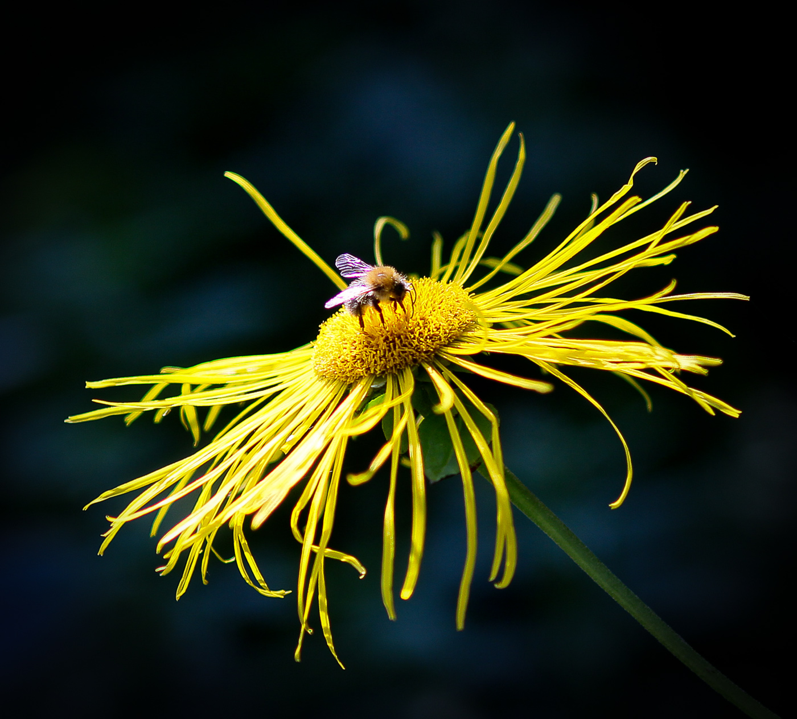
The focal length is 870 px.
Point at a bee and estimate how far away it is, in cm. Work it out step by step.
Position in the image: (368, 286)
Endpoints: (330, 300), (411, 289)
Size in pixels = √((411 − 330)² + (300 − 289)²) = 82 px
True size ≈ 1.3 cm
Depth = focal length × true size ÷ size in pixels = 870 × 1.3 ÷ 82 = 13.8 cm
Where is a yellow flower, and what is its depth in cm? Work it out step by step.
Position in the image: (402, 392)
Endpoints: (101, 549), (713, 229)
Size in pixels = √((713 − 101)² + (549 − 229)²) = 691 px
True size ≈ 11.3 cm
Depth = focal length × true size ÷ size in pixels = 870 × 11.3 ÷ 691 = 14.2 cm
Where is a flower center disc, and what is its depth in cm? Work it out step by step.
Position in the image: (392, 333)
Endpoints: (312, 364), (472, 302)
Size in pixels = √((472 − 312)² + (364 − 302)²) = 172 px
True size ≈ 2.9 cm
Depth = focal length × true size ÷ size in pixels = 870 × 2.9 ÷ 172 = 14.7 cm
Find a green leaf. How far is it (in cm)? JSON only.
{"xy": [436, 448], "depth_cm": 12.8}
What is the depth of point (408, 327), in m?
0.143
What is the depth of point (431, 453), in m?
0.127
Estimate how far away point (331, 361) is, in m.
0.150
